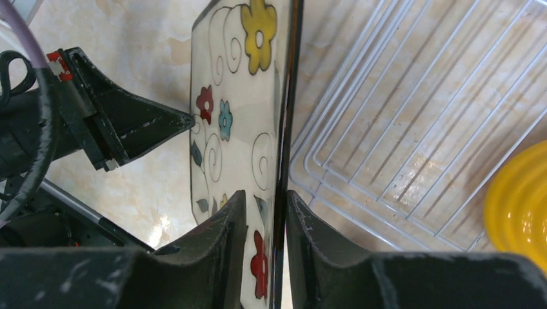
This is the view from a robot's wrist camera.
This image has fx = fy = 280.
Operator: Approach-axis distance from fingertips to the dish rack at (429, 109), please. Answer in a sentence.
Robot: In the gripper's forward direction, the gap from the tips to the dish rack at (429, 109) measures 0.115 metres.
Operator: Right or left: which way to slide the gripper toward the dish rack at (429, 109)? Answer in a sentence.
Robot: For alignment with the dish rack at (429, 109), the direction of travel is right.
